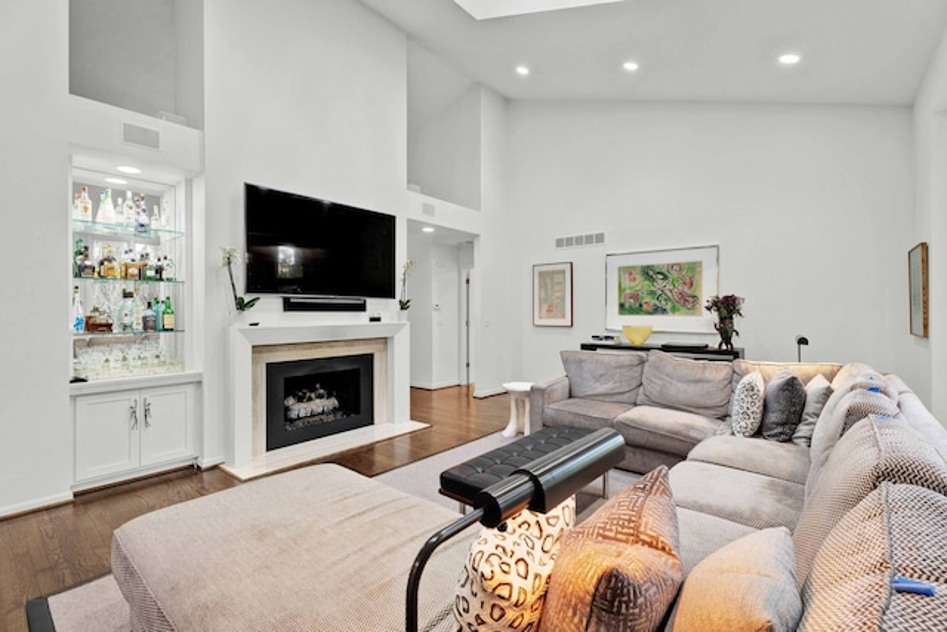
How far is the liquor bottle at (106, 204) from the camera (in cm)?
340.6
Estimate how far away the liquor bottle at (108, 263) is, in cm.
338.5
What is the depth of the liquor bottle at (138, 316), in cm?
354.3
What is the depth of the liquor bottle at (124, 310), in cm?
347.9
